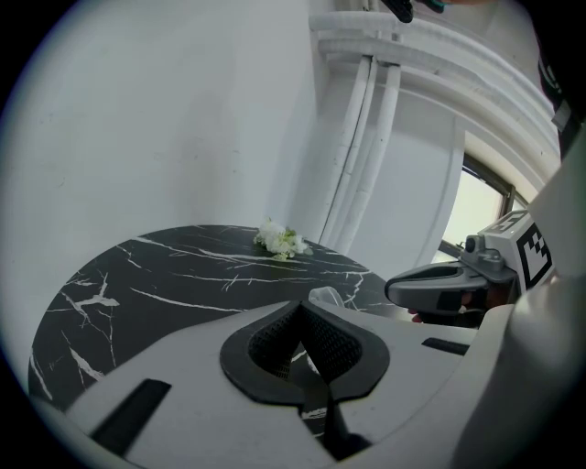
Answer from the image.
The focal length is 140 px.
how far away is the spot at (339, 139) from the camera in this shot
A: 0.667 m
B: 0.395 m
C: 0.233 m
A

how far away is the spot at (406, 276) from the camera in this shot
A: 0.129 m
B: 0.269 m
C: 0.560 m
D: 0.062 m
A

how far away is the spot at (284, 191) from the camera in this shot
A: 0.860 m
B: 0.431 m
A

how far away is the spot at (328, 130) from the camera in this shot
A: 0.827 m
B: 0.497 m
A

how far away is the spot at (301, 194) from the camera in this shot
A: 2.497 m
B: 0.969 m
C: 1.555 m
B

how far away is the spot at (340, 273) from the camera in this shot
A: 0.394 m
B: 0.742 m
A

